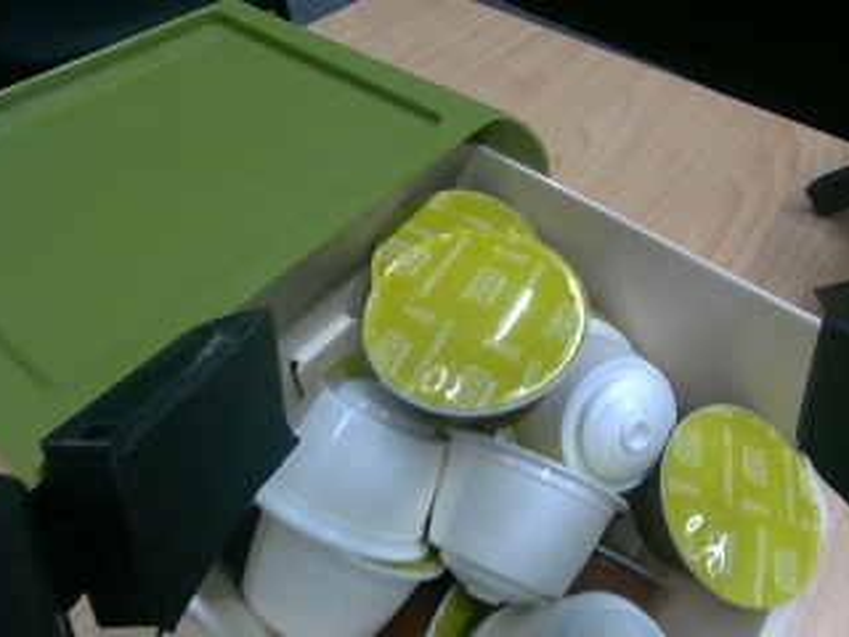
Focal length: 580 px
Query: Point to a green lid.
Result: (x=152, y=211)
